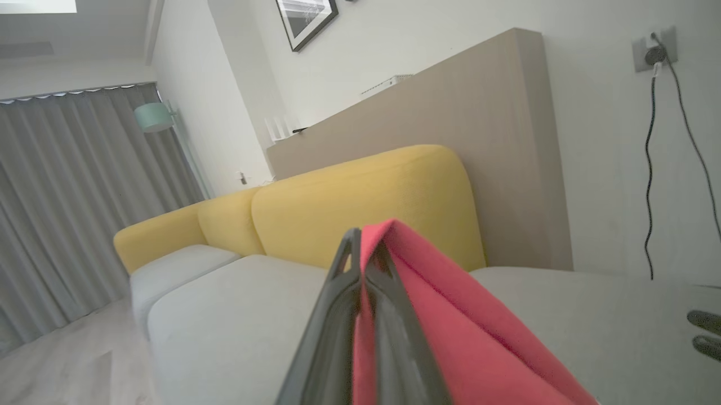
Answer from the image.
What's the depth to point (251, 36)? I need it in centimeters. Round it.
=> 171 centimeters
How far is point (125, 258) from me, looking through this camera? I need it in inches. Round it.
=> 84 inches
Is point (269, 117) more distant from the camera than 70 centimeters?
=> yes
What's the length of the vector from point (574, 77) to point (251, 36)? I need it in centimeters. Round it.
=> 177 centimeters
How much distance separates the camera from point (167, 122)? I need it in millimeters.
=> 2589 millimeters
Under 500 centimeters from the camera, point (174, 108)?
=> yes
